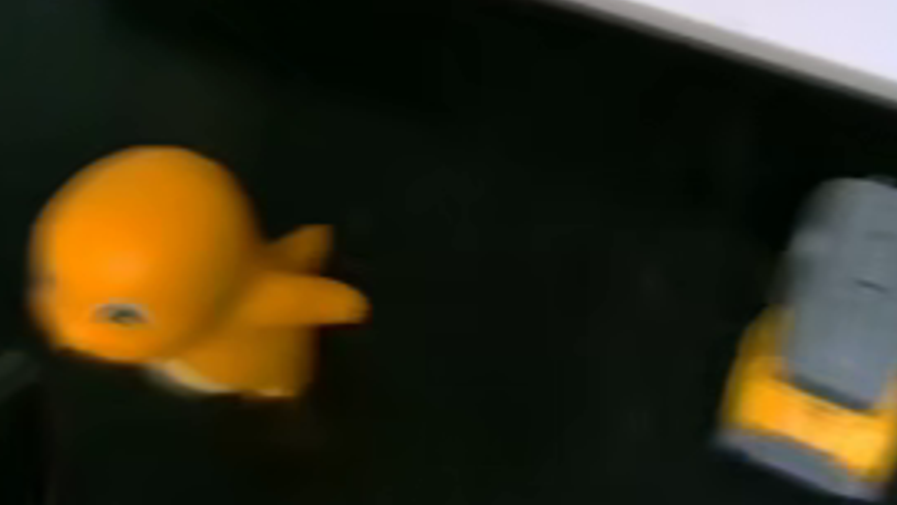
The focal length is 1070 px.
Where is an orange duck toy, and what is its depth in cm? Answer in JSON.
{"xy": [173, 278], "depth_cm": 32.1}
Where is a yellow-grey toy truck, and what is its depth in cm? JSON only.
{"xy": [859, 341], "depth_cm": 35.7}
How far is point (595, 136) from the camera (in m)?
0.484
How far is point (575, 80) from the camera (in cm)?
50.1
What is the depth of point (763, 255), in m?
0.449
